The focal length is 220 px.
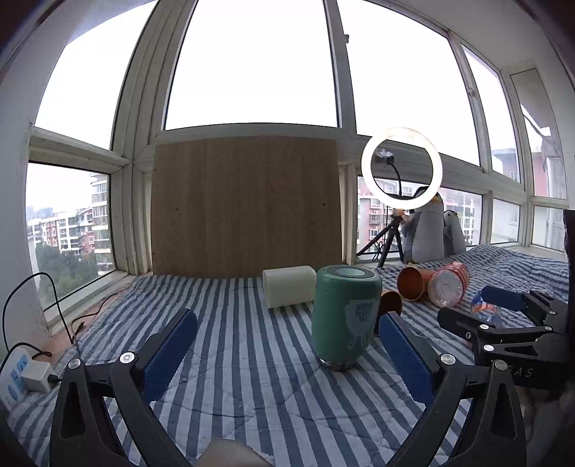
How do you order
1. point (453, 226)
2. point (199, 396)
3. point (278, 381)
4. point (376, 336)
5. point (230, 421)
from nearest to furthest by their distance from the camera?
point (230, 421) < point (199, 396) < point (278, 381) < point (376, 336) < point (453, 226)

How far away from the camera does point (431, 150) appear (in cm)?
49.7

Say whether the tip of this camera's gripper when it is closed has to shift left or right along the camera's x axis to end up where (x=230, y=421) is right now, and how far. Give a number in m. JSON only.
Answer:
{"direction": "left", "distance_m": 0.055}

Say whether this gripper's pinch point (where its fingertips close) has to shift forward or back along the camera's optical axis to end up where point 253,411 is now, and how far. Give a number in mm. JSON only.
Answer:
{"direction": "forward", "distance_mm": 42}

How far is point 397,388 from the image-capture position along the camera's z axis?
0.188 metres

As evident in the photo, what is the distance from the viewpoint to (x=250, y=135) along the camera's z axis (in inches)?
23.80

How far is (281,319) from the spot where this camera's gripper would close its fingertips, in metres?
0.257

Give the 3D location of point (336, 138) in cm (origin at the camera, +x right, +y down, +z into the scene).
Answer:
(15.5, -34.5, 64.4)

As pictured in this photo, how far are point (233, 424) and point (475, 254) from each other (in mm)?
932

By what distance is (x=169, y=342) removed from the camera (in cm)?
7.6

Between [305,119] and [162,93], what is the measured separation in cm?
50.8

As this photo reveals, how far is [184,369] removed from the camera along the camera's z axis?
222 mm

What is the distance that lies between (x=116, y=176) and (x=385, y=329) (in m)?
0.765

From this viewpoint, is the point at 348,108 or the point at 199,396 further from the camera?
the point at 348,108

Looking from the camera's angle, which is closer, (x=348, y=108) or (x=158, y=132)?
(x=158, y=132)

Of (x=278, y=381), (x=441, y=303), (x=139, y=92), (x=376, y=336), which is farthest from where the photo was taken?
(x=139, y=92)

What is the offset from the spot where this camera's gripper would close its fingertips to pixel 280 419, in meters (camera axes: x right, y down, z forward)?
(-0.008, 0.132, 0.033)

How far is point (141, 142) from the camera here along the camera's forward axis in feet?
1.779

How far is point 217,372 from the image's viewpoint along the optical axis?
0.747 ft

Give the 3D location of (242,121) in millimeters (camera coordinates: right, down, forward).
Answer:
(-147, -395, 621)

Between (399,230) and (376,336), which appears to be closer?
(376,336)

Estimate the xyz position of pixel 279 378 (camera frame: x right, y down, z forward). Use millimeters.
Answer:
(-11, 155, 224)

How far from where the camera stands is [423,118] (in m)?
0.722

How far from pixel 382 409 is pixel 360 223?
0.660m

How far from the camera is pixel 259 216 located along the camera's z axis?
595 mm

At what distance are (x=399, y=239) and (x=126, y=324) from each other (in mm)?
790

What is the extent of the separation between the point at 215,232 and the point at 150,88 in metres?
0.582
